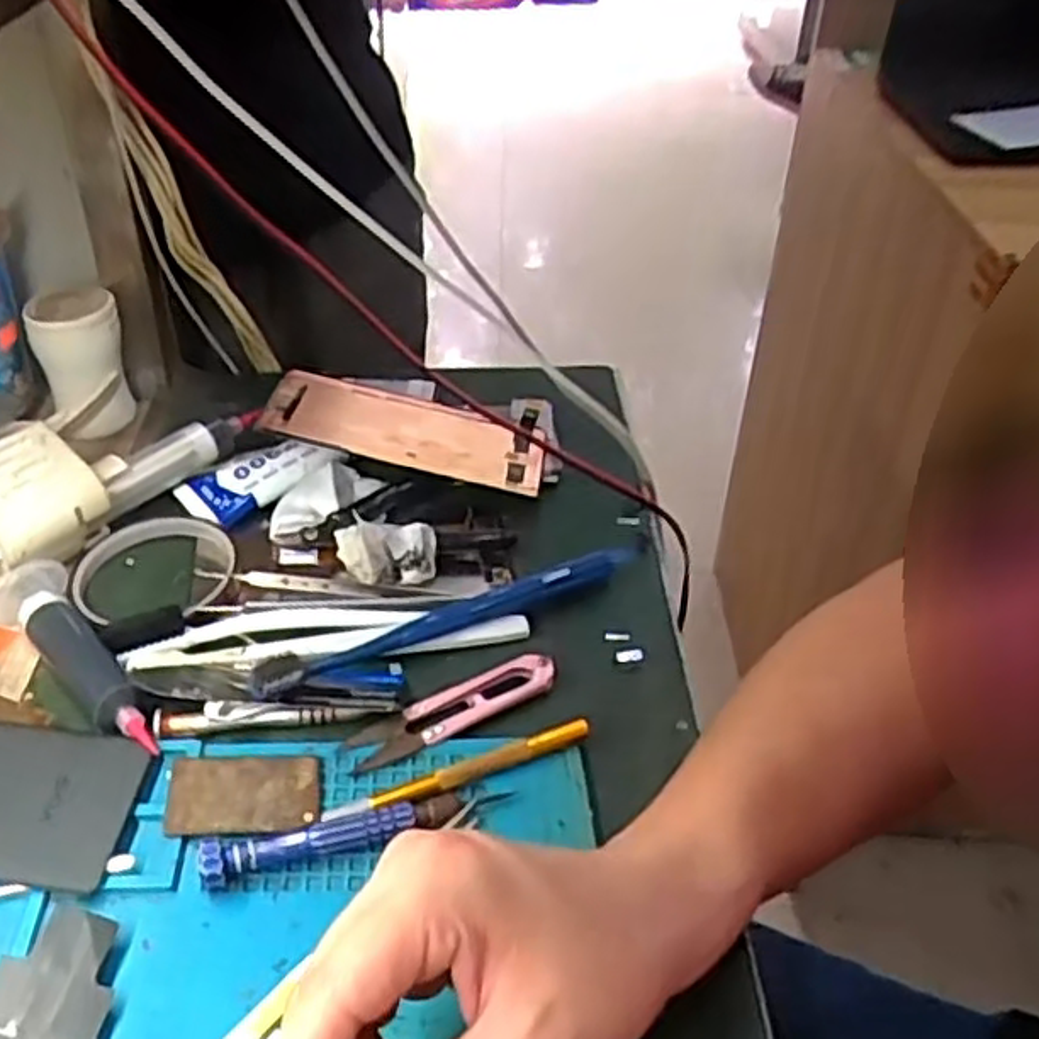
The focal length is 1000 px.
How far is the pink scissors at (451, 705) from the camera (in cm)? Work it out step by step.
Edge pixels: (352, 748), (554, 660)
Actual span parallel to the image plane: about 9.6 cm
Span in pixels = sqrt((554 - 352)^2 + (748 - 660)^2) = 220 px
Distance = focal length * actual span / span in pixels = 1000 * 9.6 / 220 = 43.6 cm
